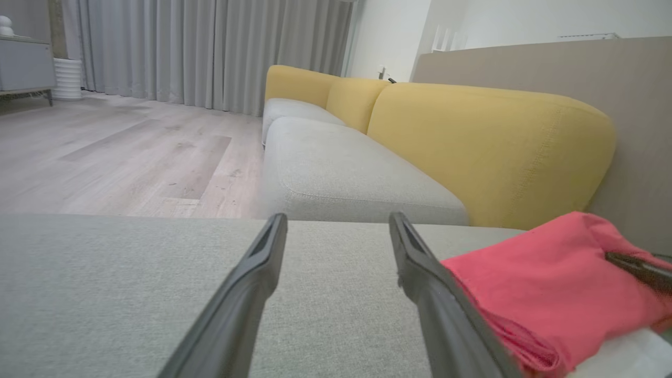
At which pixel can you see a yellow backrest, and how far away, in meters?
[488,147], 0.754 meters

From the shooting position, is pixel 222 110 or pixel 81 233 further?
pixel 222 110

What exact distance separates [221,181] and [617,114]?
1554 millimetres

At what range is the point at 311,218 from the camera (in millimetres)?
584

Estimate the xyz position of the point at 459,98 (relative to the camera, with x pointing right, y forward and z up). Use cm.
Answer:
(45.0, 92.7, 37.0)

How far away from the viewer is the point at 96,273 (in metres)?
0.221

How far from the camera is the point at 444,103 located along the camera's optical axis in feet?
3.215

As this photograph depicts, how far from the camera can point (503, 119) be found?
28.38 inches

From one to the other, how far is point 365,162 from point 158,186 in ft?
3.210

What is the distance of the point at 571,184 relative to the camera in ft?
2.171

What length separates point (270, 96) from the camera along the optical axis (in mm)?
2772

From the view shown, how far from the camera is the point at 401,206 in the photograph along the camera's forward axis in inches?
25.69

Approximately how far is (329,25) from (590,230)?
3.696 metres

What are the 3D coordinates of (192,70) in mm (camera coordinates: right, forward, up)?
(-1707, 3012, 1557)

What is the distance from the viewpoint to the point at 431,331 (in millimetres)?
69

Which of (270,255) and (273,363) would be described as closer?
(270,255)

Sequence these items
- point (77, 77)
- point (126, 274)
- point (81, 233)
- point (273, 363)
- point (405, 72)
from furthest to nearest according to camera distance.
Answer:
point (77, 77) > point (405, 72) > point (81, 233) > point (126, 274) > point (273, 363)

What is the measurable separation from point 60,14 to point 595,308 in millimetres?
3625
